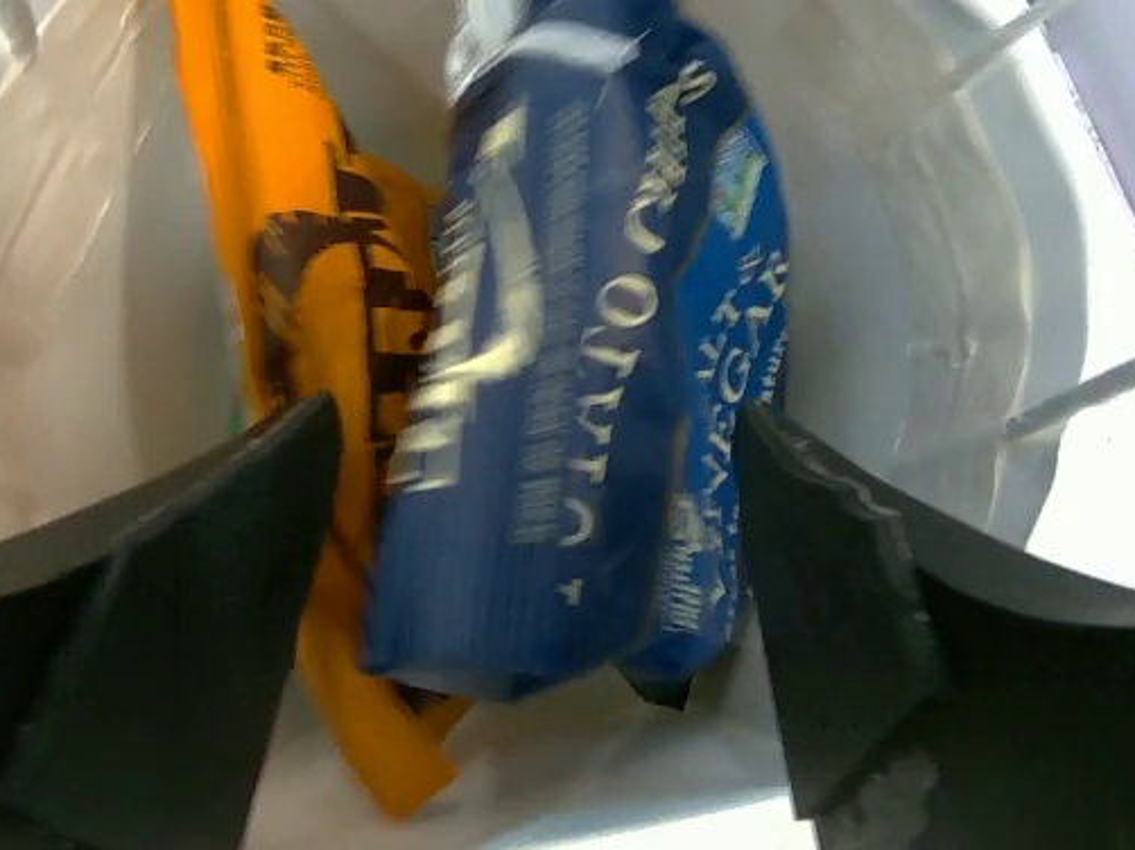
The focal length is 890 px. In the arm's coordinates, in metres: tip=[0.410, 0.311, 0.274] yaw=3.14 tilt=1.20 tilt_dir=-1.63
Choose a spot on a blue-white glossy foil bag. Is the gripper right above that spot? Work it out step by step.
Blue-white glossy foil bag: pixel (559, 532)
Where the gripper would land: (535, 419)
Error right in the image ≈ 0.003 m
Error up in the image ≈ -0.019 m
Image right, in the arm's axes = (cos(yaw), sin(yaw)) = (cos(3.14), sin(3.14)) = (-1.000, 0.002)
Image up, in the arm's axes = (-sin(yaw), cos(yaw)) = (-0.002, -1.000)
Move = error right · image right + error up · image up = 0.003 · (-1.000, 0.002) + (-0.019) · (-0.002, -1.000) = (-0.003, 0.019) m
Target = tip + move = (0.410, 0.311) + (-0.003, 0.019) = (0.407, 0.330) m
Distance to move = √((-0.003)² + 0.019²) = 0.019 m
Lined up (within 0.02 m)? 0.019 < 0.02, so yes
